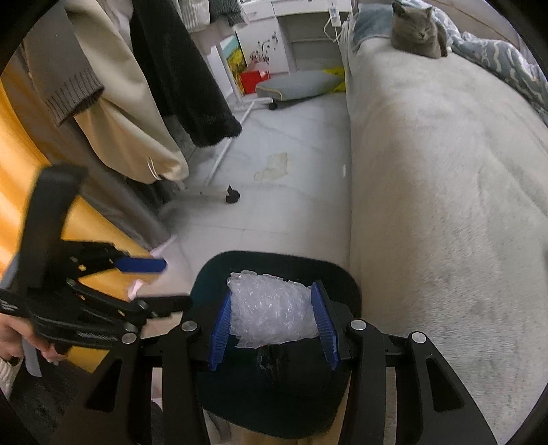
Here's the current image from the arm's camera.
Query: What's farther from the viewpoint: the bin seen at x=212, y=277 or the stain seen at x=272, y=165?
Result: The stain is more distant.
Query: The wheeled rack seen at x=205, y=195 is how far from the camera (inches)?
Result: Its depth is about 27.9 in.
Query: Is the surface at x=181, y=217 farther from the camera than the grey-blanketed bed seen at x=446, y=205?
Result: yes
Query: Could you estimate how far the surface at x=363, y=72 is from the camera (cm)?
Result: The surface at x=363, y=72 sits about 38.4 cm away.
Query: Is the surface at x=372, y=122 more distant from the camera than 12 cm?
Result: yes
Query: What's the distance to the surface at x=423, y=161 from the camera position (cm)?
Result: Depth: 13.7 cm.
